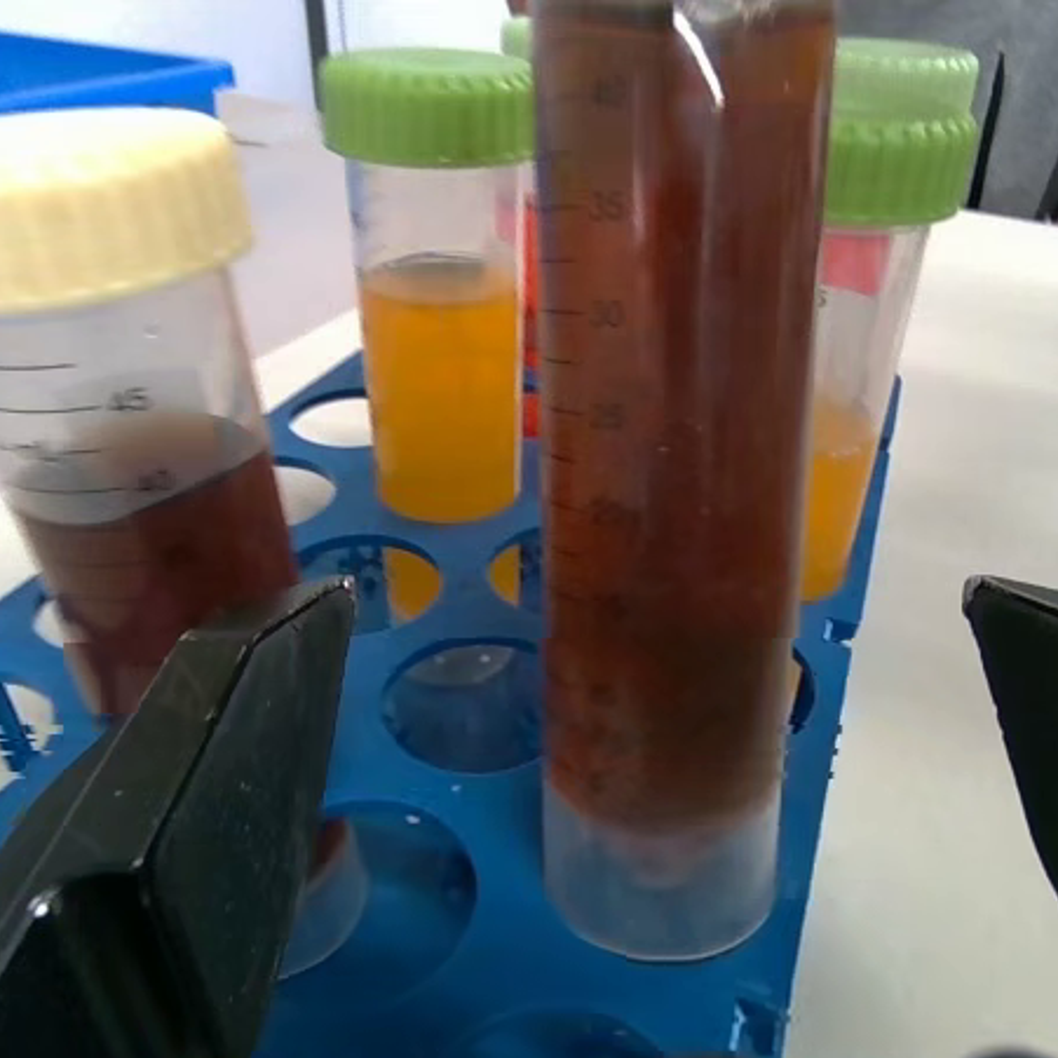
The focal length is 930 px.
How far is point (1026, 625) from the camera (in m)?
0.09
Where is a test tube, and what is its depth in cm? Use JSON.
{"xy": [679, 106], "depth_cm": 7.6}
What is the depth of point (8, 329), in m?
0.09
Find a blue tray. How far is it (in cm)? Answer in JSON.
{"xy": [460, 974], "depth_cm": 10.6}
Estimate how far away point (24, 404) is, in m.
0.09
